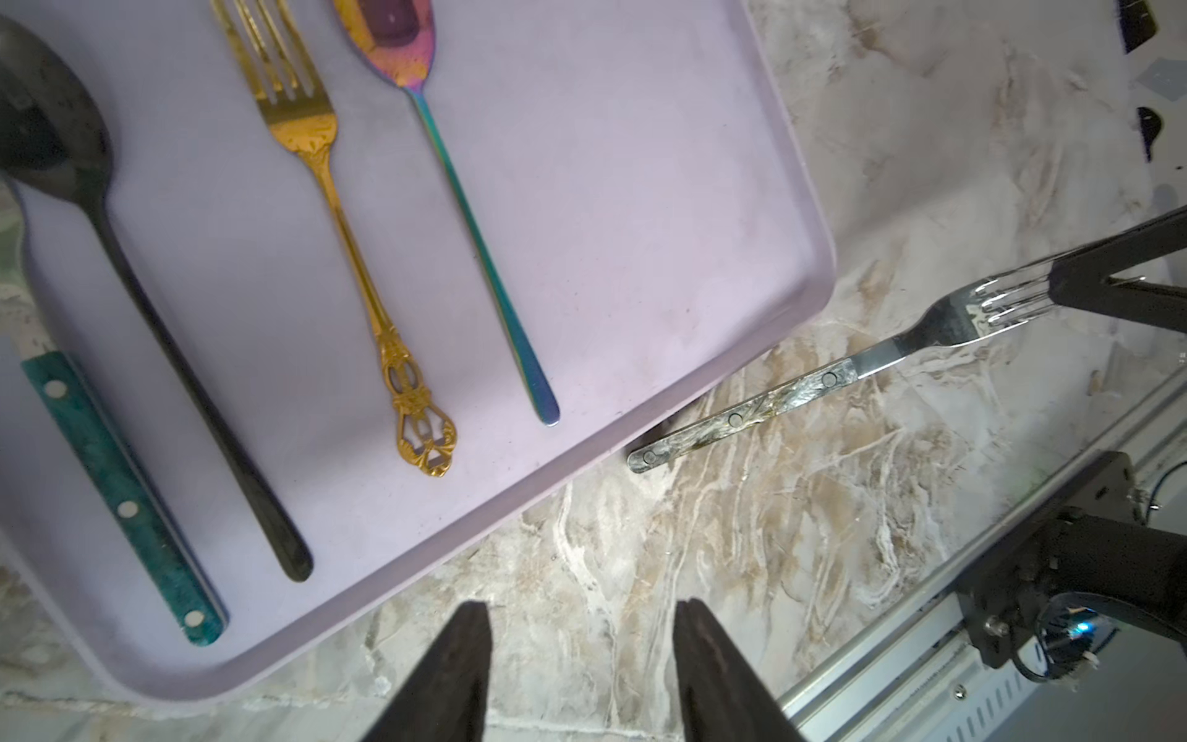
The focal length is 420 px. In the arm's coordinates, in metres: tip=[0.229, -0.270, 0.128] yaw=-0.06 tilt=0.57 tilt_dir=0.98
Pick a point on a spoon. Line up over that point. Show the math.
Spoon: pixel (389, 26)
Going straight down, the gripper lands at: (516, 498)
Error right in the picture ~ -0.053 m
Error up in the picture ~ 0.186 m
Picture right, in the arm's axes = (cos(yaw), sin(yaw)) = (cos(-0.06), sin(-0.06)) = (0.998, -0.060)
Picture up, in the arm's axes = (-sin(yaw), cos(yaw)) = (0.060, 0.998)
Move = error right * picture right + error up * picture up = -0.053 * (0.998, -0.060) + 0.186 * (0.060, 0.998) = (-0.042, 0.189) m
Target = tip + move = (0.229, -0.270) + (-0.042, 0.189) = (0.187, -0.081) m
Length of the move = sqrt((-0.042)**2 + 0.189**2) = 0.194 m
Lined up already (within 0.02 m)? 0.194 >= 0.02, so no
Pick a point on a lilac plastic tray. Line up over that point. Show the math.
Lilac plastic tray: pixel (612, 117)
Going straight down, the gripper lands at: (516, 498)
Error right in the picture ~ 0.048 m
Error up in the picture ~ 0.179 m
Picture right, in the arm's axes = (cos(yaw), sin(yaw)) = (cos(-0.06), sin(-0.06)) = (0.998, -0.060)
Picture up, in the arm's axes = (-sin(yaw), cos(yaw)) = (0.060, 0.998)
Move = error right * picture right + error up * picture up = 0.048 * (0.998, -0.060) + 0.179 * (0.060, 0.998) = (0.059, 0.176) m
Target = tip + move = (0.229, -0.270) + (0.059, 0.176) = (0.288, -0.094) m
Length of the move = sqrt(0.059**2 + 0.176**2) = 0.186 m
Lined up already (within 0.02 m)? 0.186 >= 0.02, so no
